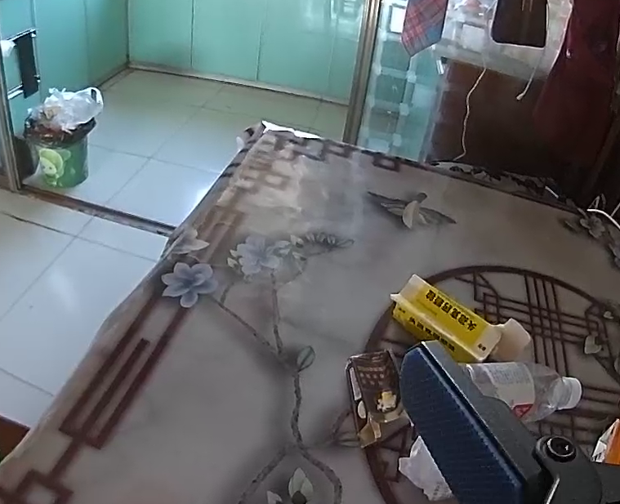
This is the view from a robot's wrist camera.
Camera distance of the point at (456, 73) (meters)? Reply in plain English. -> Close to 1.201m.
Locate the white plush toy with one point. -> This photo doesn't show any white plush toy.
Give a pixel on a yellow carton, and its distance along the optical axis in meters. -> (443, 317), 0.506m
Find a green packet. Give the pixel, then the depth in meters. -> No green packet in view, so I can't say.
